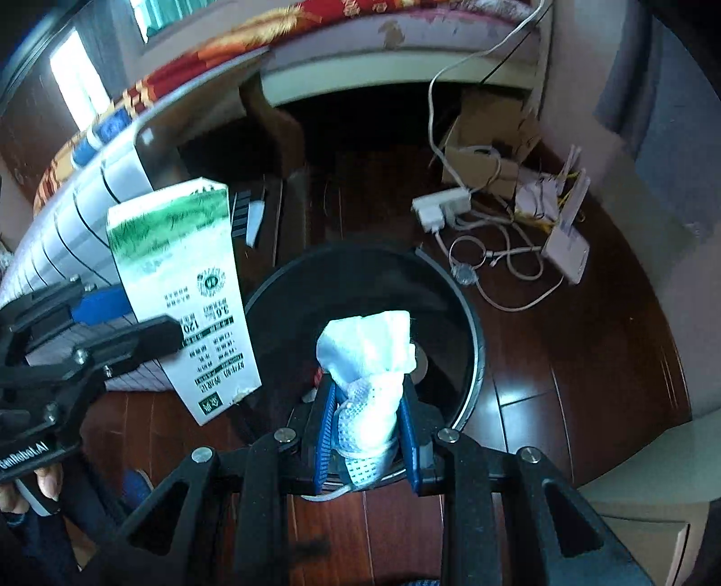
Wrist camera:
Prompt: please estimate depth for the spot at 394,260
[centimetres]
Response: 28.4 cm.

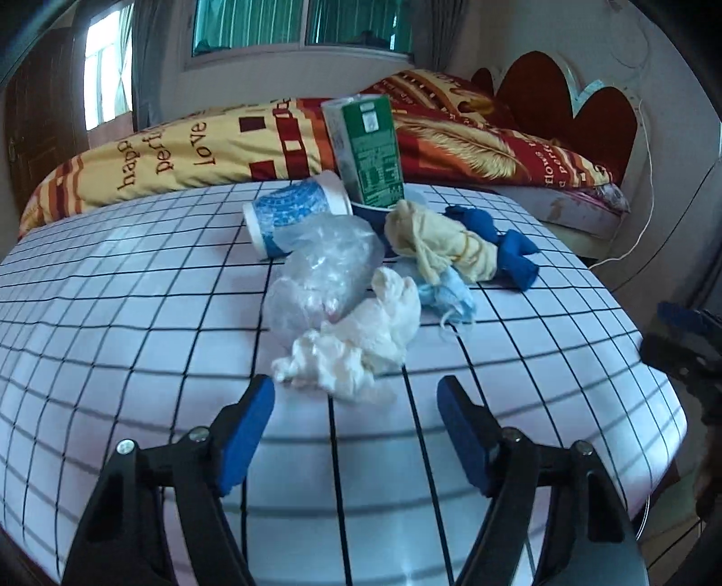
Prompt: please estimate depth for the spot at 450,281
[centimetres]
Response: 18.0 cm.

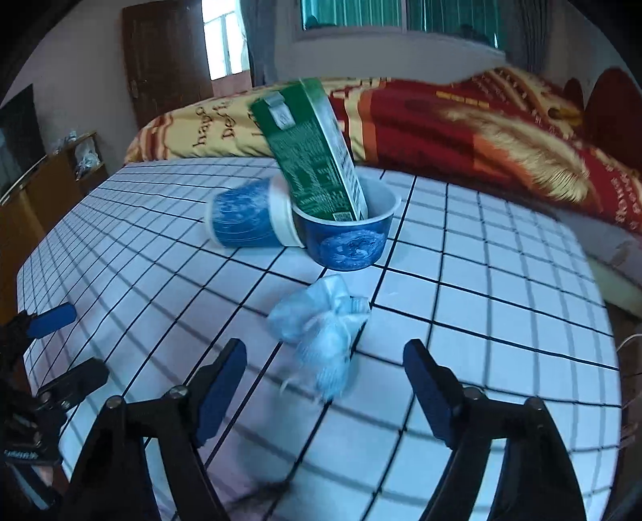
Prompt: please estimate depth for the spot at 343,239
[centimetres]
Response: 16.9 cm.

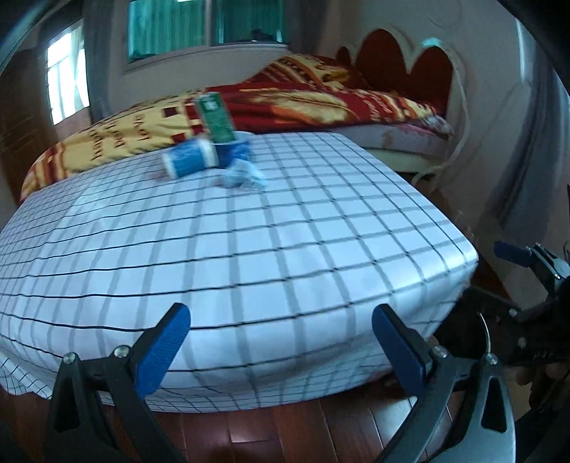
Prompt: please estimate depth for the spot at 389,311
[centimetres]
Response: 9.6 cm.

